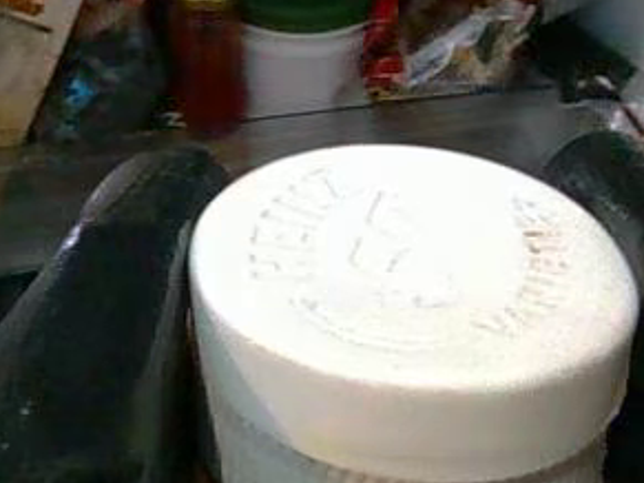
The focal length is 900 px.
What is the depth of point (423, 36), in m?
0.540
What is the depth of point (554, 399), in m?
0.061
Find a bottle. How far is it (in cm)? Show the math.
Location: (206, 36)
Opposite edges: (172, 51), (242, 47)
Span in the image = sqrt((242 - 172)^2 + (51 - 47)^2) = 70 px
Real span: about 4.0 cm
Depth = focal length * real span / span in the image = 900 * 4.0 / 70 = 51.4 cm
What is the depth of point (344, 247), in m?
0.072
